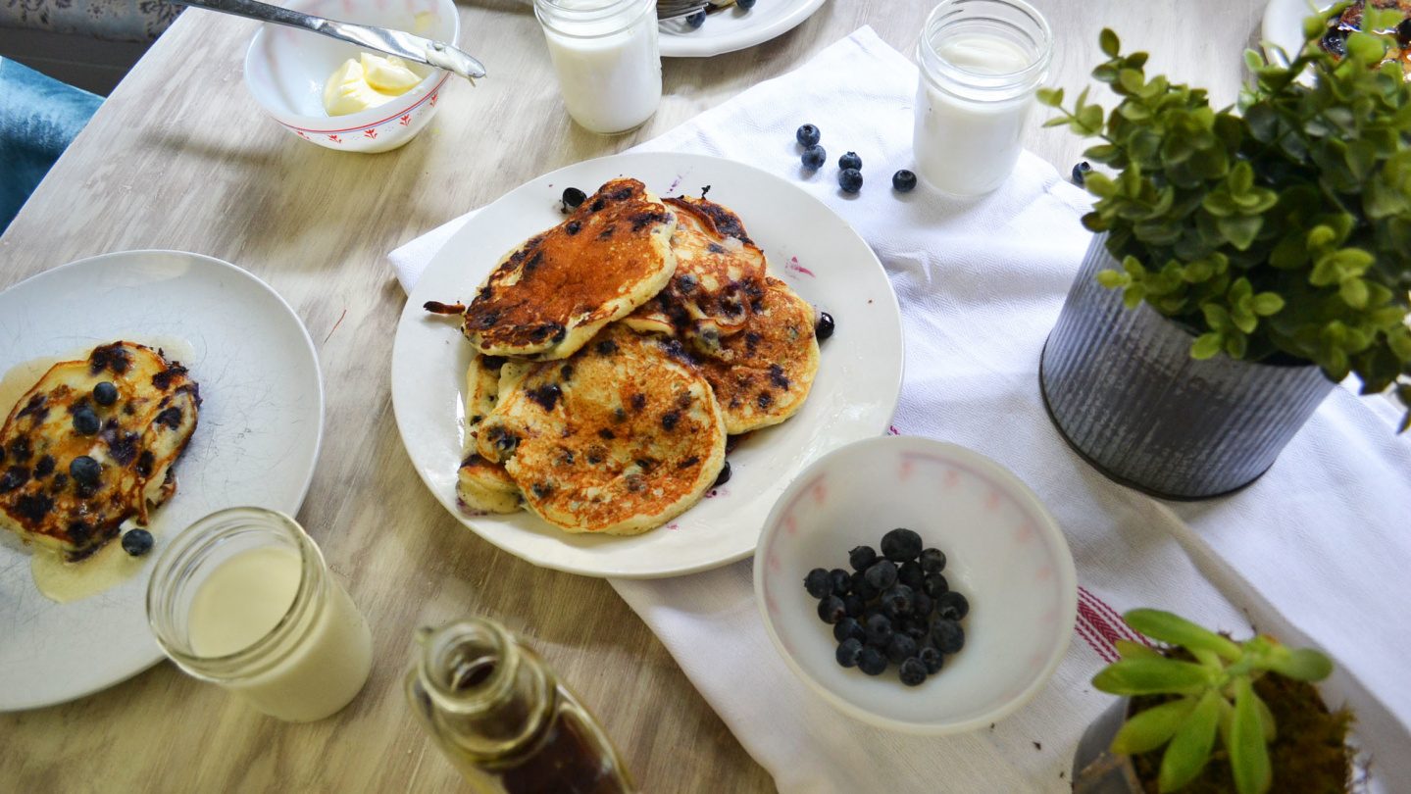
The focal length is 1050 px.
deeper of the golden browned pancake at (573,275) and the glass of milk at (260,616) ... the golden browned pancake
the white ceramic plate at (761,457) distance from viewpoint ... 0.521 metres
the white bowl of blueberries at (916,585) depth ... 0.446 metres
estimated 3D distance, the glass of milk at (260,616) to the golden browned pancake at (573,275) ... 0.223 metres
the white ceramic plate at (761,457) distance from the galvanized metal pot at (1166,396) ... 0.186 metres
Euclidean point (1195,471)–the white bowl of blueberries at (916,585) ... 0.145 metres
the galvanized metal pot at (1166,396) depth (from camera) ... 0.442 metres
